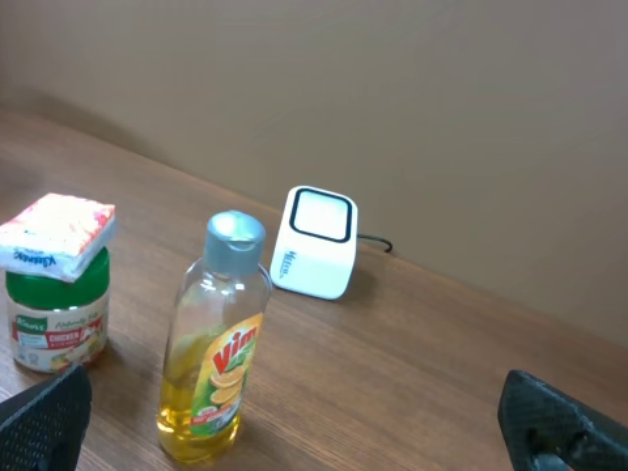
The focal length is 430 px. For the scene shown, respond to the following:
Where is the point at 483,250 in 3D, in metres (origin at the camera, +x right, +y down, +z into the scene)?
(0.233, 0.021, 0.595)

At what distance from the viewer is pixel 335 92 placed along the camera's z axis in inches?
23.58

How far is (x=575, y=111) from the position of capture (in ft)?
1.658

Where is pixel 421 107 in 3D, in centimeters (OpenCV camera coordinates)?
(14.2, -16.8, 56.4)

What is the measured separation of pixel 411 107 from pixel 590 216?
0.852 feet

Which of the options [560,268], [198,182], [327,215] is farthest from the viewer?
[198,182]

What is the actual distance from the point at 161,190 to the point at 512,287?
0.527 m

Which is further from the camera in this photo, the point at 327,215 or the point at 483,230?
the point at 483,230

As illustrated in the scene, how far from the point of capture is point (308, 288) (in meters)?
0.477

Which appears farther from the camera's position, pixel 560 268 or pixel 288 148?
pixel 288 148

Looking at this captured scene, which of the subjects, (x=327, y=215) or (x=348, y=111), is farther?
(x=348, y=111)

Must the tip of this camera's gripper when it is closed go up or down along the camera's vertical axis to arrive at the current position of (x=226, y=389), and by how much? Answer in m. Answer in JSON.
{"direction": "down", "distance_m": 0.057}

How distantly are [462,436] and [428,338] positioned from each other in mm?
128

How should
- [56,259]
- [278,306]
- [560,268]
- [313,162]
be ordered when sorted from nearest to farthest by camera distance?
[56,259] → [278,306] → [560,268] → [313,162]

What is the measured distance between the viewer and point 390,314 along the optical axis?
1.619 ft

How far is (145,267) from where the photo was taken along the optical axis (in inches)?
17.73

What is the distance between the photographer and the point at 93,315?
0.968 ft

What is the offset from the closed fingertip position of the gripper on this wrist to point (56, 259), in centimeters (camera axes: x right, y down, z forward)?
(-15.5, -2.0, 16.1)

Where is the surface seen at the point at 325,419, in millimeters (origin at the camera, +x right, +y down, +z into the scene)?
(8, 143, 331)

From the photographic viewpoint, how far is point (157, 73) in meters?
0.696

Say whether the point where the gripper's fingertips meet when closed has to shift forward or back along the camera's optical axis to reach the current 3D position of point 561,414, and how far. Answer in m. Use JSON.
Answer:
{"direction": "back", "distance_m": 0.019}

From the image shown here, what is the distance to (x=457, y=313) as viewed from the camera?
533mm

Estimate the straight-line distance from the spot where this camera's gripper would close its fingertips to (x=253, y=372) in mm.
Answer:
278

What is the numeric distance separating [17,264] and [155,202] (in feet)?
1.157

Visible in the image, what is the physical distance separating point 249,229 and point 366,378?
225 millimetres

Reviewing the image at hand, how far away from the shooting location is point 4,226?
259 millimetres
